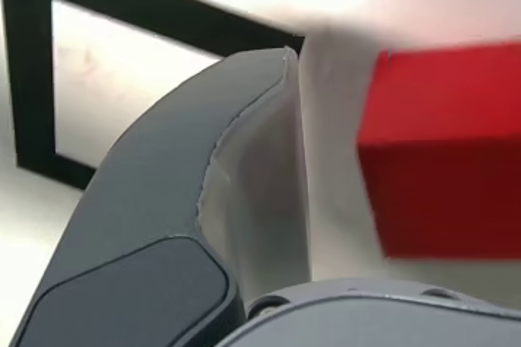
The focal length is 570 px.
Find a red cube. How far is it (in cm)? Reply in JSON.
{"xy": [448, 142], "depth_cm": 12.3}
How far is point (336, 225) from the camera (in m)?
0.205
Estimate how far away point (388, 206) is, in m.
0.138
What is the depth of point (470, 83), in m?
0.137
